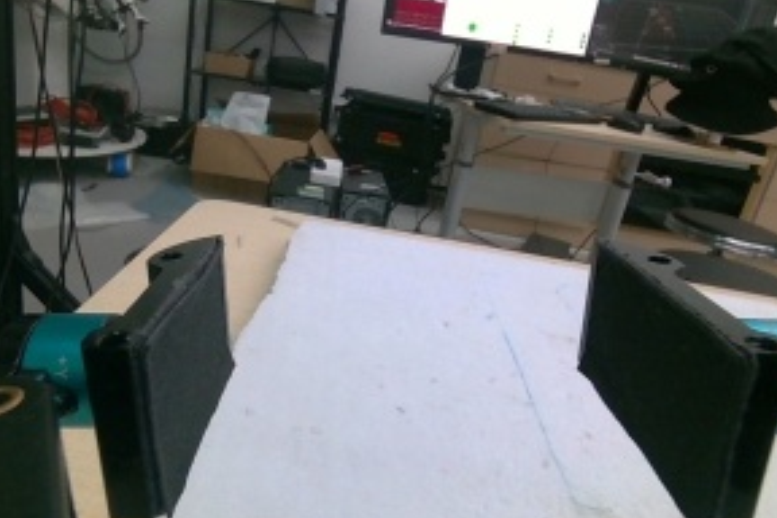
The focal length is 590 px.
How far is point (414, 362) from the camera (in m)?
0.280
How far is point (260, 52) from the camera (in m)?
3.264
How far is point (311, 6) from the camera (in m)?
3.009
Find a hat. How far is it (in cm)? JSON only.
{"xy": [735, 82], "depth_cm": 154.8}
